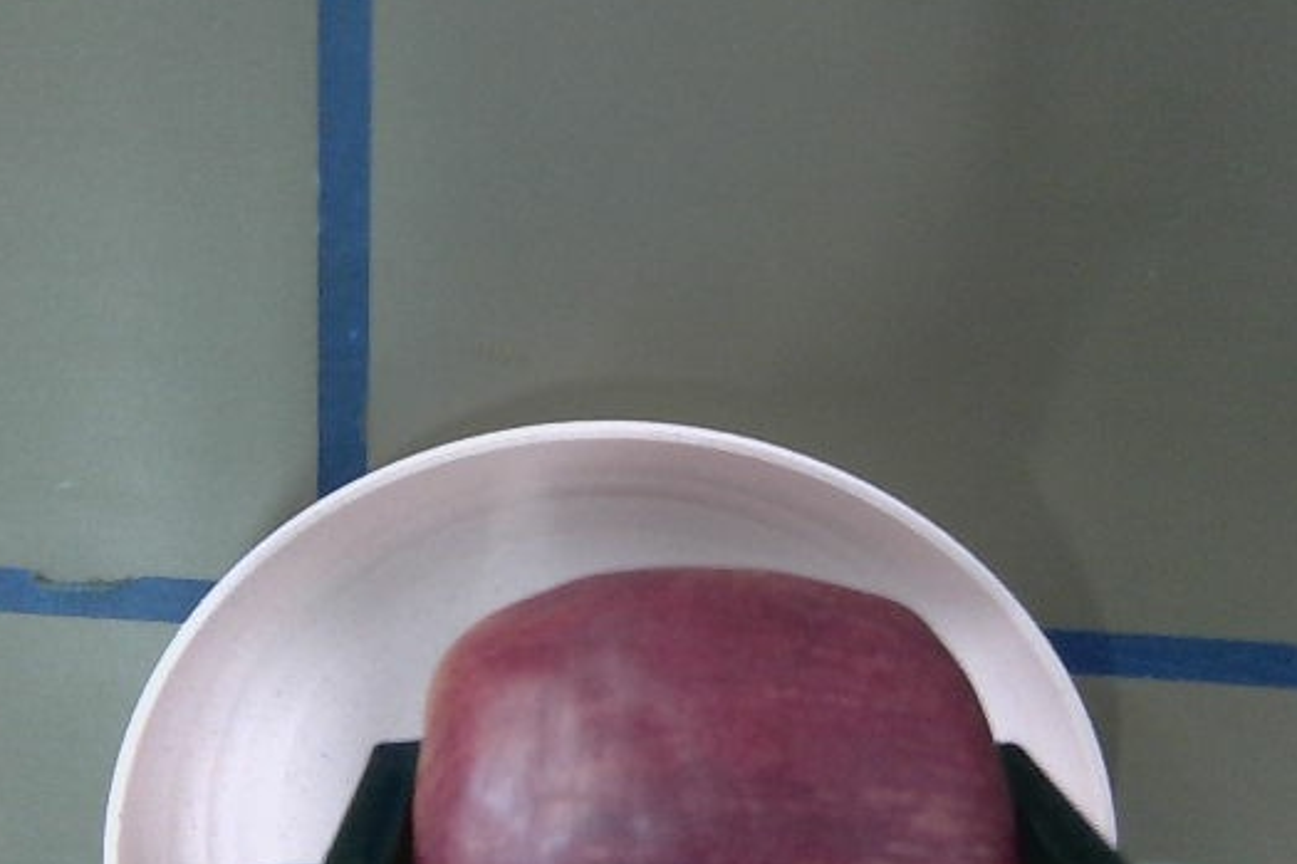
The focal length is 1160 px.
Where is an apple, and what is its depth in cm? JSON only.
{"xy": [719, 852], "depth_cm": 12.3}
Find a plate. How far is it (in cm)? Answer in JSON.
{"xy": [310, 649], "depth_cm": 23.3}
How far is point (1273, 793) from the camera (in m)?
0.251
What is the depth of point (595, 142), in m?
0.217
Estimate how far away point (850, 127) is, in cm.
21.6
